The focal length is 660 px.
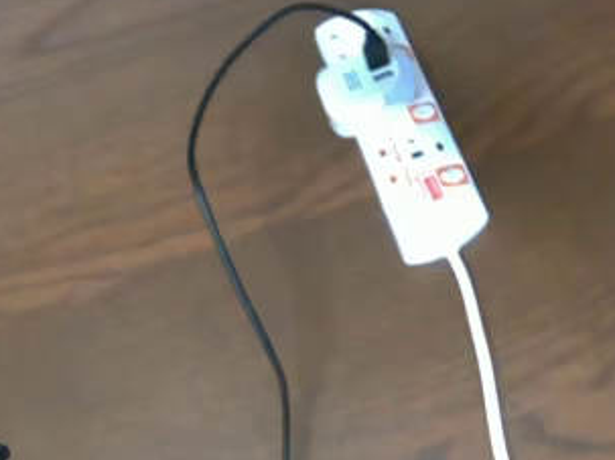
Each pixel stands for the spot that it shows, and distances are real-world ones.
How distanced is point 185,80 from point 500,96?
257mm

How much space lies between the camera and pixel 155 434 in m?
0.460

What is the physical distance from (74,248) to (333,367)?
227 mm

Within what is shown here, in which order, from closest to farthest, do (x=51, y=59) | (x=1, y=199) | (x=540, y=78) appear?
1. (x=540, y=78)
2. (x=1, y=199)
3. (x=51, y=59)

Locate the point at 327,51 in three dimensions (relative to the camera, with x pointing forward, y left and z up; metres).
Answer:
(0.510, -0.016, 0.137)

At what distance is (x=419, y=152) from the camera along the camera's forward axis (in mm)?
474

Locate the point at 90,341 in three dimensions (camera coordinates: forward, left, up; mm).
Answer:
(491, 162, -83)

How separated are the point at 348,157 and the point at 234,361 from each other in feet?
0.579

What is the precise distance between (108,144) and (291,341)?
0.228m

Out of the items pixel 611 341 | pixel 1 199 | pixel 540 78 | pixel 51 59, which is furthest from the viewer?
pixel 51 59

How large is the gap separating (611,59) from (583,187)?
110 mm

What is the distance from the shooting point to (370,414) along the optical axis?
1.447ft

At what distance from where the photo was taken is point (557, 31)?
0.520 m

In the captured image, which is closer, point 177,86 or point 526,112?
point 526,112

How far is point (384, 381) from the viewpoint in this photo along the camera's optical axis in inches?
17.60

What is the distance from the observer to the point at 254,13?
56.9 cm

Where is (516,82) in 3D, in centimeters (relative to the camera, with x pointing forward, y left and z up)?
(51.0, -16.2, 11.4)

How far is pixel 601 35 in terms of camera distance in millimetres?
513

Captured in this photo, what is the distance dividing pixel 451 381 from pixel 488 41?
271 mm

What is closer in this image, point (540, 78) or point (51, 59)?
point (540, 78)

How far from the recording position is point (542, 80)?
1.663ft

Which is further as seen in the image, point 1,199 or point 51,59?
point 51,59

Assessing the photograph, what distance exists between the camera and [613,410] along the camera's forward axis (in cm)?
41.8
